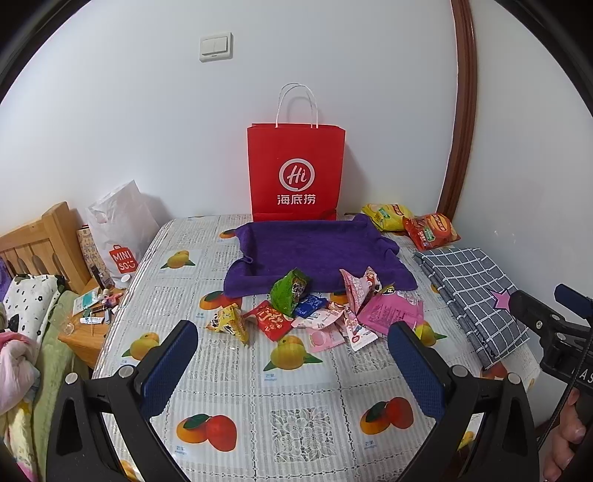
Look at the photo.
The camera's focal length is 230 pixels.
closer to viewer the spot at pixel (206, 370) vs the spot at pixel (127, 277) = spot at pixel (206, 370)
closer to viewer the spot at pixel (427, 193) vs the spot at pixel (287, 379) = spot at pixel (287, 379)
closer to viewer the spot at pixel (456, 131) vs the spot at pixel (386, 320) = spot at pixel (386, 320)
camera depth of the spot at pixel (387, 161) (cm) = 63
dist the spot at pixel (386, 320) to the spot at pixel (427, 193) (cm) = 60
